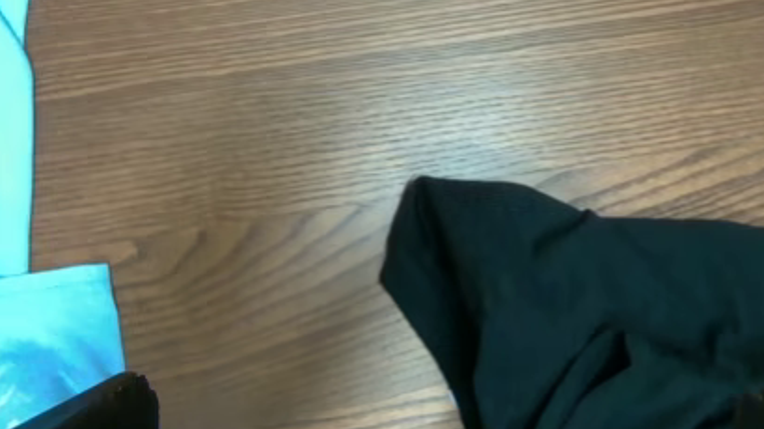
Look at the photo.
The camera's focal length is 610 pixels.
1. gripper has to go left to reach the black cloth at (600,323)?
no
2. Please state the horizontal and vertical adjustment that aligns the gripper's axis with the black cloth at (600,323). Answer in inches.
right 3.8, down 6.6
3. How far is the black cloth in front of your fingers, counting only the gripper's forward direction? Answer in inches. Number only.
9.2
